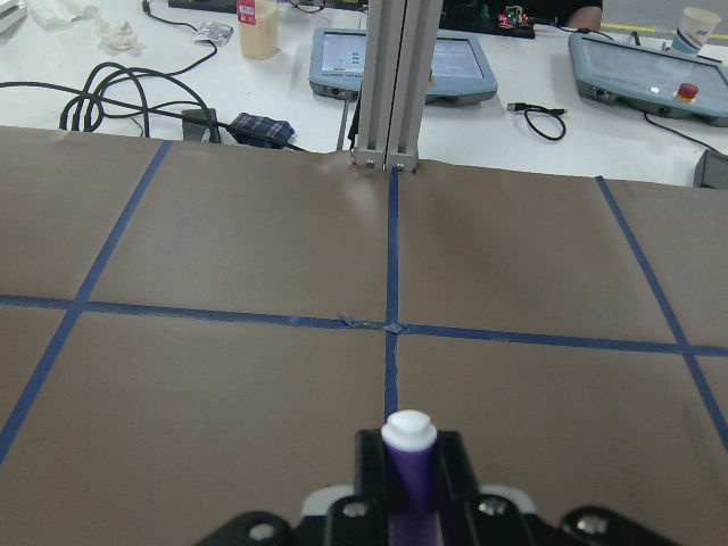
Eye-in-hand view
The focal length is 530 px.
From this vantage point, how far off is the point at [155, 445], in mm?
Roughly 339 millimetres.
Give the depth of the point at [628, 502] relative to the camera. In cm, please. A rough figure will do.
It's about 34 centimetres away.
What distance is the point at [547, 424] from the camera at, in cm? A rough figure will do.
Its depth is about 37 centimetres.
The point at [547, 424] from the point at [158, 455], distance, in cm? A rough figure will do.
About 26 centimetres apart.
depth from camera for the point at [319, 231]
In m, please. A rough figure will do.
Its depth is about 0.50 metres.
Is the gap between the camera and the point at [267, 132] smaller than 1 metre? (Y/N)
Y.
